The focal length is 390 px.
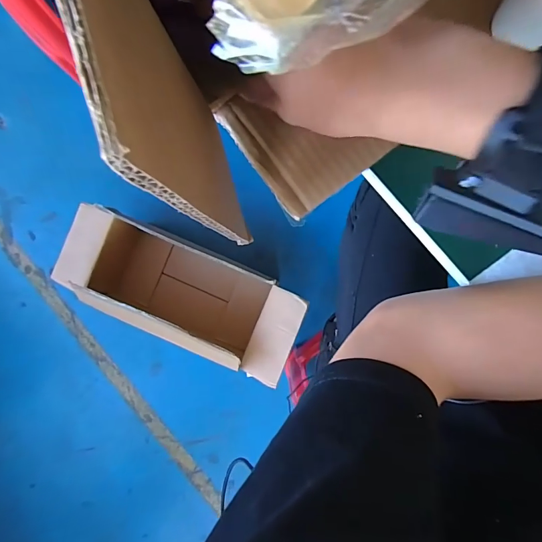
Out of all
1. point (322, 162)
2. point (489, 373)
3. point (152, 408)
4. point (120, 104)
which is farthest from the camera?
point (152, 408)

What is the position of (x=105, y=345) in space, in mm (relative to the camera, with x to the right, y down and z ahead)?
(-459, 207, 1069)

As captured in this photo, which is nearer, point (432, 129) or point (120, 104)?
point (120, 104)

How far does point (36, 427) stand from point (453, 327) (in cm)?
125.0

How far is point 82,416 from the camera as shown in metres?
1.106

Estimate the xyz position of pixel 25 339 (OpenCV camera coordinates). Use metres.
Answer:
(-0.691, 0.193, 1.086)

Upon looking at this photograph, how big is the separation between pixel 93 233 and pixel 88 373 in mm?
449

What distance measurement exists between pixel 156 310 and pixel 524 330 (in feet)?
3.064

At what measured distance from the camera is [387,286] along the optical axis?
0.503 metres

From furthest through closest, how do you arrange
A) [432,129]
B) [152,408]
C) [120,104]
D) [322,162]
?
[152,408], [322,162], [432,129], [120,104]

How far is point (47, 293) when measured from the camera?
1.064m

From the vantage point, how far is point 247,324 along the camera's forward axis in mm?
1056

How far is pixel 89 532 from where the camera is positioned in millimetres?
1115

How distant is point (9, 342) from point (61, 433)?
301 millimetres

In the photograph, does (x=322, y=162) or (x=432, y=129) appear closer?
(x=432, y=129)

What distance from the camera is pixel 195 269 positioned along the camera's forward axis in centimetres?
104.1

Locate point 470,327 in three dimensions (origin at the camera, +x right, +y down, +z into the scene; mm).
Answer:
(117, 33, 228)

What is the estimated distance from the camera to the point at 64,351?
1.090 m

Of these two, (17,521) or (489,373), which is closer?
(489,373)

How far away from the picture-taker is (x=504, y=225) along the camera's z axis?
0.630 ft

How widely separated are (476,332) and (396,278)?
27.9cm

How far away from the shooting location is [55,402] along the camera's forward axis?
1.107m

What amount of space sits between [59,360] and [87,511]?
1.431 feet
